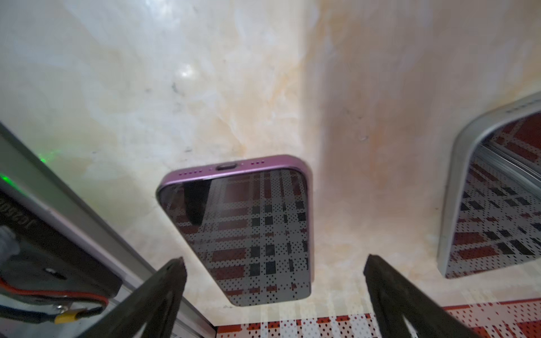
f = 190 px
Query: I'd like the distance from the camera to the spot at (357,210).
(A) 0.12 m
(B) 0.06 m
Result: A
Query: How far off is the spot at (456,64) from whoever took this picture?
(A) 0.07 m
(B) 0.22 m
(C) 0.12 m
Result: A
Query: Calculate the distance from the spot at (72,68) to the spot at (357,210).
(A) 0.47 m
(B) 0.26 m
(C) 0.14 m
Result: C
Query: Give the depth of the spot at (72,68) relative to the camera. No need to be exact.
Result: 0.06 m.
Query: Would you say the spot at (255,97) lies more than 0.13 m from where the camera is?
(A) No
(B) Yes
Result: A
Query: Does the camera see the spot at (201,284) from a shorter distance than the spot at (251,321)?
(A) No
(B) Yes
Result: B
